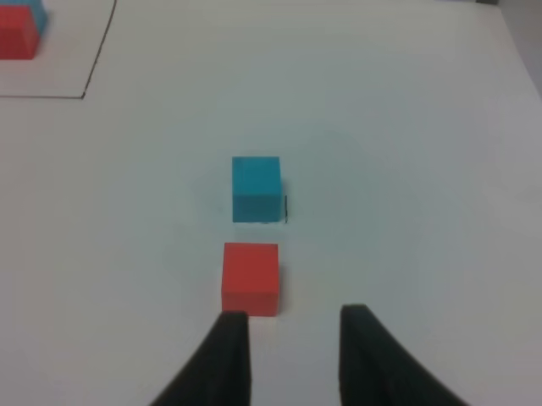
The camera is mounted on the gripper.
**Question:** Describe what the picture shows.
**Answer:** A red block and a blue block sit on a pale surface in front of two dark gripper fingers, with more red and blue at the top left corner beside thin black lines.

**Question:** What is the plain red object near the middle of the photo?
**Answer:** a cube-shaped block

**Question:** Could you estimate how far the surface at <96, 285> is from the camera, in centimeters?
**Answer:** 39.4

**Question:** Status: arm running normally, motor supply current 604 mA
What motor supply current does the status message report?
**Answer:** 604 mA

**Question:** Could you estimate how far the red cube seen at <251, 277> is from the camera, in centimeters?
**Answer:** 36.7

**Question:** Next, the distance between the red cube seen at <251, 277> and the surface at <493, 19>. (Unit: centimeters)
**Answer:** 50.8

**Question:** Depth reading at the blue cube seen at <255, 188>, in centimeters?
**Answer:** 41.6

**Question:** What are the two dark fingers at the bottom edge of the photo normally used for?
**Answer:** gripping objects

